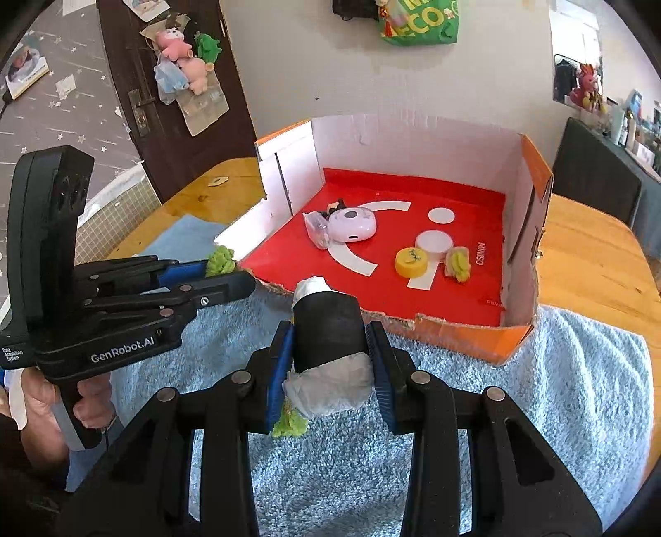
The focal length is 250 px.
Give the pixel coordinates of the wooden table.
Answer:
(590, 256)

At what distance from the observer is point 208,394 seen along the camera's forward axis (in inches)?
2.81

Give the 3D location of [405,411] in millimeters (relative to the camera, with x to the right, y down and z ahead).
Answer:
(23, 45, 66)

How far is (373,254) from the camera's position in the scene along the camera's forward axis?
25.1 cm

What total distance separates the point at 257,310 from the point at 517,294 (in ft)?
0.743

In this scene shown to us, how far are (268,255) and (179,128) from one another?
1282 mm

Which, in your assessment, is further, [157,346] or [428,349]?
[428,349]

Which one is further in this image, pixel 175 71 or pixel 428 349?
pixel 175 71

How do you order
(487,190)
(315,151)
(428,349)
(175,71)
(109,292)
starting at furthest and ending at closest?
(175,71) → (315,151) → (487,190) → (428,349) → (109,292)

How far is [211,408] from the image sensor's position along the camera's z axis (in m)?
0.060

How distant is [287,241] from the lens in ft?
0.951

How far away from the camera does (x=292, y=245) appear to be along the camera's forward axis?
283 millimetres

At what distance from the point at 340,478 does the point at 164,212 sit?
579 mm

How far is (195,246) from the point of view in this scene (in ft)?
1.082

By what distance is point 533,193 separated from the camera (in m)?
0.157

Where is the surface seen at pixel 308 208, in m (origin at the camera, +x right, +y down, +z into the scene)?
(-0.027, -0.074, 0.338)

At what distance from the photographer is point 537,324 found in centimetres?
15.2

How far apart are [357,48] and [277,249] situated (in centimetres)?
121.5
